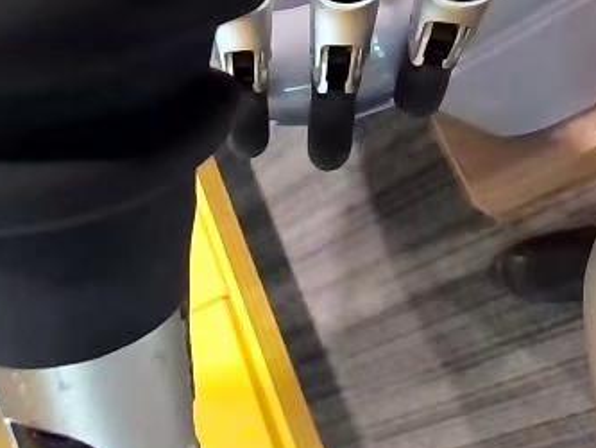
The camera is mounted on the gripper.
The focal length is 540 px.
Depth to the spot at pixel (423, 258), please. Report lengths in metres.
The spot at pixel (423, 258) sits about 0.612 metres away.
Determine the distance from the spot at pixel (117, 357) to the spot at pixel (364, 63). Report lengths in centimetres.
My estimate is 11.3 centimetres.
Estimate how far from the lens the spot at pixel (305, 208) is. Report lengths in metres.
0.678 metres, roughly.
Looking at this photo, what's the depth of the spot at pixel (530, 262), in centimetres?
I'd estimate 55.6 centimetres.
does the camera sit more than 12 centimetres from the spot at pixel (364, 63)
yes
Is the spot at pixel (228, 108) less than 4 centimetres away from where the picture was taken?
no
